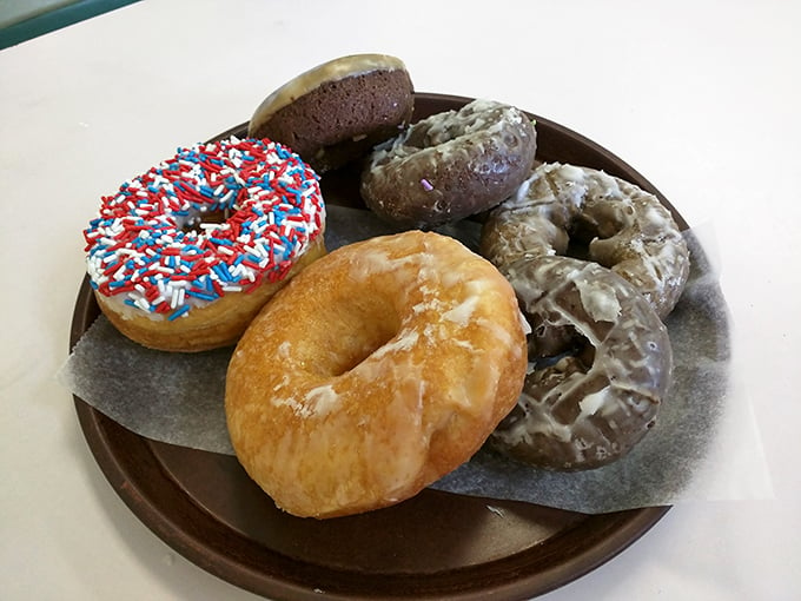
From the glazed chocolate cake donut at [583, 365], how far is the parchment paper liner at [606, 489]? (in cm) around 4 cm
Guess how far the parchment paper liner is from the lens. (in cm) around 37 cm
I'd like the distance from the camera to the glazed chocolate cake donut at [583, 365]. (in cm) around 37 cm
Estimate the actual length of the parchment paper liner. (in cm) around 25 cm
